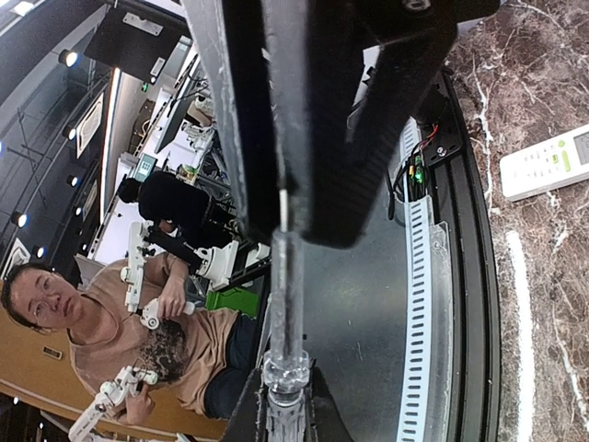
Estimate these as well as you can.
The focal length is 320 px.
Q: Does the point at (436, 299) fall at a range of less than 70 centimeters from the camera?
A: yes
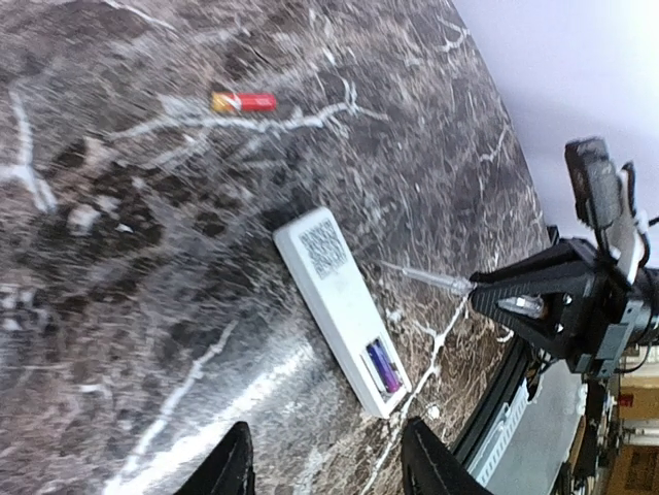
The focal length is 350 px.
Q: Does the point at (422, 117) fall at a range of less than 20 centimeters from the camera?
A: no
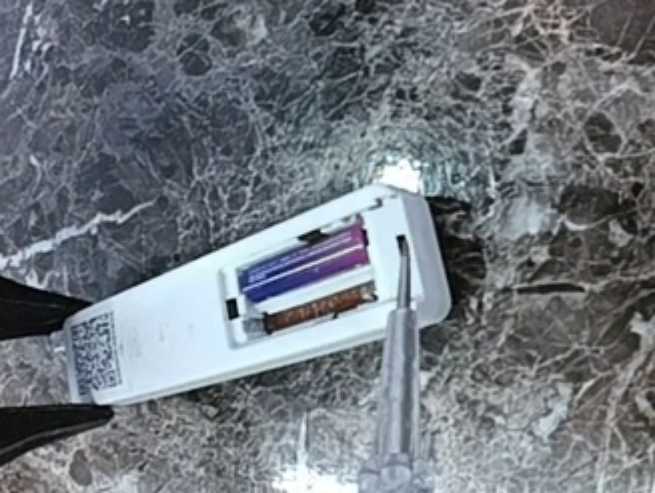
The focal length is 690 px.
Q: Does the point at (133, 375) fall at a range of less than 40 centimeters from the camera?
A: yes
